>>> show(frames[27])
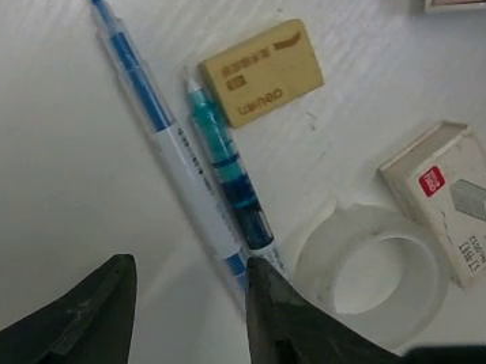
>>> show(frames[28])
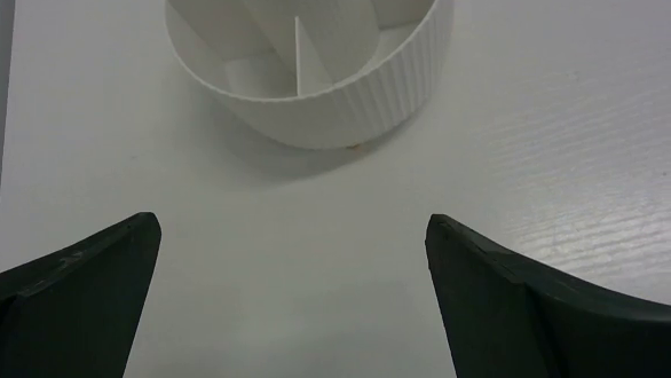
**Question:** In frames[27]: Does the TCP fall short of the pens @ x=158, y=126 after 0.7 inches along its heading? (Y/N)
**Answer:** Y.

